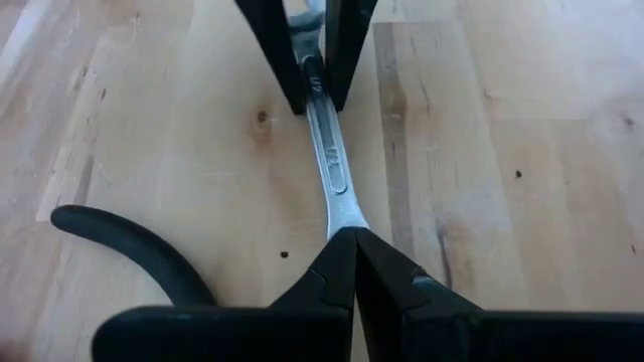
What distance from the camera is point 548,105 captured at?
0.14 meters

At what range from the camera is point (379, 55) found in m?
0.15

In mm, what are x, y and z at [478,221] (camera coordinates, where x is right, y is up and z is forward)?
(57, -14, 119)

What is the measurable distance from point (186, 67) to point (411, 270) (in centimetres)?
13.1

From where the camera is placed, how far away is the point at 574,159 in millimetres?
129

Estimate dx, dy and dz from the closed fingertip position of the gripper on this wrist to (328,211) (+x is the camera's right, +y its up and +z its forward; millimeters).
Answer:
(-9, 9, 2)

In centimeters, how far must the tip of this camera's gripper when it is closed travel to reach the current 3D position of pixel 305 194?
2.7

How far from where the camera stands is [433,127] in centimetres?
13.6

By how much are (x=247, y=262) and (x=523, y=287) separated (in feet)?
0.31

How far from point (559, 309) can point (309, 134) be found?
0.353 feet

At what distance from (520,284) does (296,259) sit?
77 mm

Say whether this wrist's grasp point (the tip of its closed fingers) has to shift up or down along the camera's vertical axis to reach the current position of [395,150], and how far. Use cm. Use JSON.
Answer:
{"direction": "up", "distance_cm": 3.1}

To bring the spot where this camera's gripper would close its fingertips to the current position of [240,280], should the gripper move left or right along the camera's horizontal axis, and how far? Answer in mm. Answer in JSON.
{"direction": "left", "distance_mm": 39}

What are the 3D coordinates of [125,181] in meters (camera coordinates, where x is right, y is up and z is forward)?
(-0.077, 0.000, 0.126)

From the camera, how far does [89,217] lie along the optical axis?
11.5 cm

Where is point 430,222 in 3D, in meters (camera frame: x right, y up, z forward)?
(0.039, -0.015, 0.119)

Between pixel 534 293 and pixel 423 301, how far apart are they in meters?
0.07

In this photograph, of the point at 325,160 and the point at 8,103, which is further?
the point at 8,103

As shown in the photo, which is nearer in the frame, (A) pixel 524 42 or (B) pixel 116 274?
(B) pixel 116 274

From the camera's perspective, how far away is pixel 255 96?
0.14m

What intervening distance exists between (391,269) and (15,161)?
152 mm

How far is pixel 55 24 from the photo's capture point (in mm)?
156

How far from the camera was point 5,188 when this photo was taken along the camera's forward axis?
4.92 inches

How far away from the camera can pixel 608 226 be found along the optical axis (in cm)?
11.8

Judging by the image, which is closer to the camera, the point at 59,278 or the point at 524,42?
the point at 59,278
